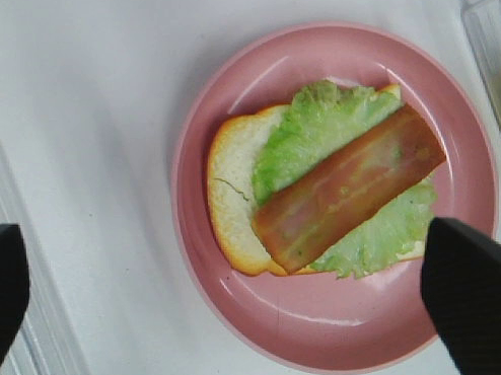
Q: Exercise: find the lateral displacement from the fingertips to the plate @ (318, 323). Give it in centimeters. Positive means right.
A: 6.1
Q: How far left or right of the fingertips is the bacon strip @ (311, 213) (centimeters)? Use signs: + is right.
A: 5.3
Q: The bacon strip @ (311, 213) — depth (centimeters)?
A: 29.4
Q: Going 10 centimeters along the direction the fingers point: short of the plate @ (318, 323) still?
A: Yes.
